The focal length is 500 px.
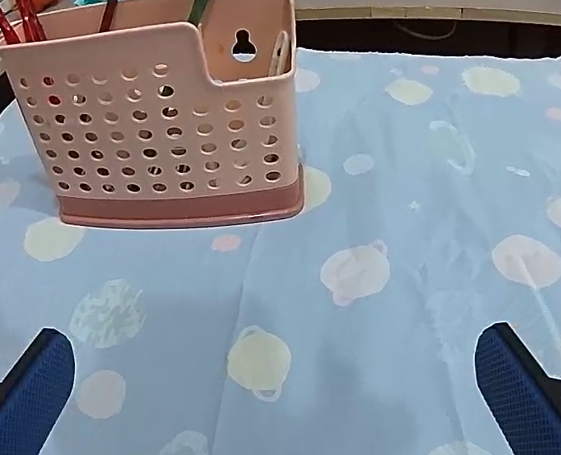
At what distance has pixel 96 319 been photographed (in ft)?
0.96

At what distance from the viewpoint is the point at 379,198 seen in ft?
1.13

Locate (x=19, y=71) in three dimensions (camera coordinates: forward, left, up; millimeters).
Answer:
(271, 164, 95)

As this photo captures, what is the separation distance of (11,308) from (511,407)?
31.1 centimetres

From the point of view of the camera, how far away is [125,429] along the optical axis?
0.24 m

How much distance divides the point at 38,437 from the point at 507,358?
101mm

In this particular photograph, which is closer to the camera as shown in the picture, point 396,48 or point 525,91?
point 525,91

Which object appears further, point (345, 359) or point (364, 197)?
point (364, 197)

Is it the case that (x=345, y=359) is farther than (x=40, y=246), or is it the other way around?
(x=40, y=246)

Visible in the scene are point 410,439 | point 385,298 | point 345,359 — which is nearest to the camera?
point 410,439

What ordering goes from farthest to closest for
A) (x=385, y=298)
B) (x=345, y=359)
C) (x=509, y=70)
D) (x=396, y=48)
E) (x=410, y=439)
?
(x=396, y=48) → (x=509, y=70) → (x=385, y=298) → (x=345, y=359) → (x=410, y=439)

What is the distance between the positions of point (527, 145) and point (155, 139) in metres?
0.30

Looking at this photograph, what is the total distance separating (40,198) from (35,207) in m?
0.01

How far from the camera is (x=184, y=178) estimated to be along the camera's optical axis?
12.71 inches

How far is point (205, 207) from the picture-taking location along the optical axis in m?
0.34

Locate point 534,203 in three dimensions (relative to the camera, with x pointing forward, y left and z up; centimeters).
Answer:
(32.9, -18.4, 1.5)

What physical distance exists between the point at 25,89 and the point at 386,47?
0.47m

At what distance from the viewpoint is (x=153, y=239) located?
0.34 m

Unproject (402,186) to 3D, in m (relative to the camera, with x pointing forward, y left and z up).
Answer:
(0.353, -0.088, 0.029)

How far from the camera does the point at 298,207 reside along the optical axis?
0.35 metres

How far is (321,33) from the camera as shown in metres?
0.61

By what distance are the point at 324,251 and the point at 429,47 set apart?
0.42m

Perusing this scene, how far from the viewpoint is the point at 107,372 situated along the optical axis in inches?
10.44
